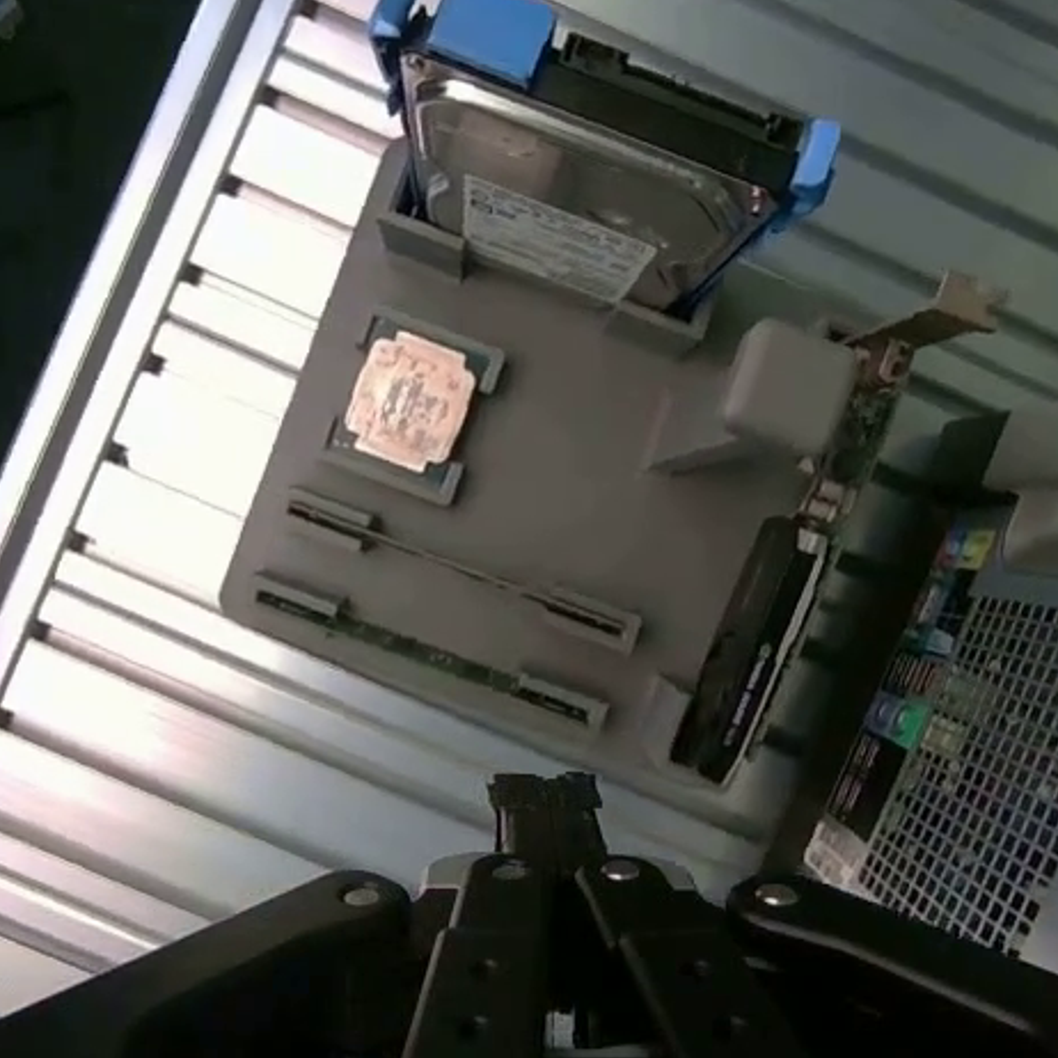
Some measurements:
Query: Is the processor chip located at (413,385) too wide to fit in a gripper that opens to 2 cm?
Result: Yes.
Query: Relative to the hard drive located at (587,172), where is the processor chip located at (413,385) along the camera's left/right, up/down and forward/back axes? Report lengths in cm.
Result: 5.5 cm left; 3.8 cm down; 11.4 cm forward.
